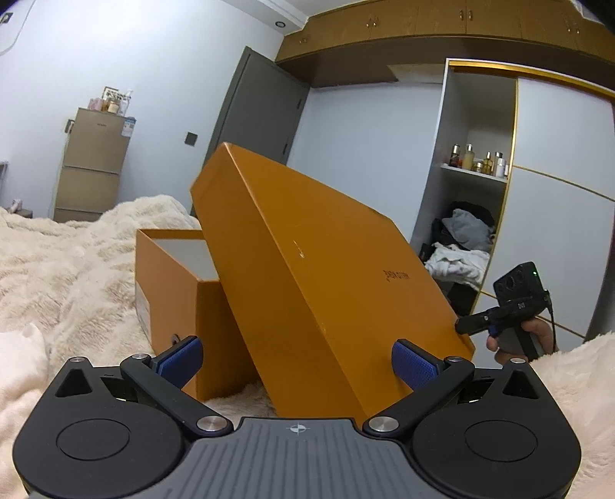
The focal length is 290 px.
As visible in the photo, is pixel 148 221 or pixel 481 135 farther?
pixel 481 135

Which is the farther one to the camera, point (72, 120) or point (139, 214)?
point (72, 120)

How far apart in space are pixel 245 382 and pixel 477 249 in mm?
1432

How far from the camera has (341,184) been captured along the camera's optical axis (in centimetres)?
220.2

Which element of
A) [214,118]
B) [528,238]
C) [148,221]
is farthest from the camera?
[214,118]

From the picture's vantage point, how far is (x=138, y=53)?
1.404m

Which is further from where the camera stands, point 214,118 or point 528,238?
point 214,118

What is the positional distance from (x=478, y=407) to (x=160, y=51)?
98.19 inches

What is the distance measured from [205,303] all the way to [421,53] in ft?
6.904

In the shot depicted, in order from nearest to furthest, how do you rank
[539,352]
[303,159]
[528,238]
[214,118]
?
[539,352]
[528,238]
[214,118]
[303,159]

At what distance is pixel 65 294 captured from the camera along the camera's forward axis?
416 mm

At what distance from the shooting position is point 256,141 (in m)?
2.348

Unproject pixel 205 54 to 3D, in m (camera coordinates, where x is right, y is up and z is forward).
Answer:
(-0.749, 1.775, 1.737)

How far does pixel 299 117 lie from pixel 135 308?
8.863ft

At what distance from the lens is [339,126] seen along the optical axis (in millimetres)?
2250

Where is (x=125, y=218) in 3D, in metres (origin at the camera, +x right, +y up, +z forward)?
(-0.442, 0.144, 0.640)

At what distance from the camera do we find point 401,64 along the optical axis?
63.23 inches

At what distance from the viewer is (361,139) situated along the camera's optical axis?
2095mm

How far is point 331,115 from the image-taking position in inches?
90.80

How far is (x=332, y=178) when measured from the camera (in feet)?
7.443

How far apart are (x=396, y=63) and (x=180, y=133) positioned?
171.3 cm

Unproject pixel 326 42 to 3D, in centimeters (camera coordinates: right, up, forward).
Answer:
(22.0, 182.8, 172.9)

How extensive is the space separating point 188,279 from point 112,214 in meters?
0.680
